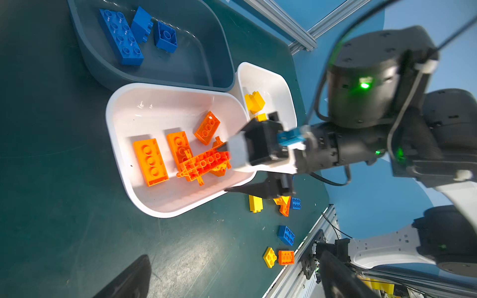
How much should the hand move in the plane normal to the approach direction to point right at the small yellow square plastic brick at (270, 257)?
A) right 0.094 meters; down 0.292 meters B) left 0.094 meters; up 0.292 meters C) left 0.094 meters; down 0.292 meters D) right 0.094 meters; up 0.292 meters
A

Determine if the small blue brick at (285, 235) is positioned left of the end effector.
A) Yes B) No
B

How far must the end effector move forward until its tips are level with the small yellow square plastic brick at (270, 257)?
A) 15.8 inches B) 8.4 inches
B

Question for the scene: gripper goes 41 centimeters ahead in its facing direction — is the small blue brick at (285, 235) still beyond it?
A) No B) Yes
A

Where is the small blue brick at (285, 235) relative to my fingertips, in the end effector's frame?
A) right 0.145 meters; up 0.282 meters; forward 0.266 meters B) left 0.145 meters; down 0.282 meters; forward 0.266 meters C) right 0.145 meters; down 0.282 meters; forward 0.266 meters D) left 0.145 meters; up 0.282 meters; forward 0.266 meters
C

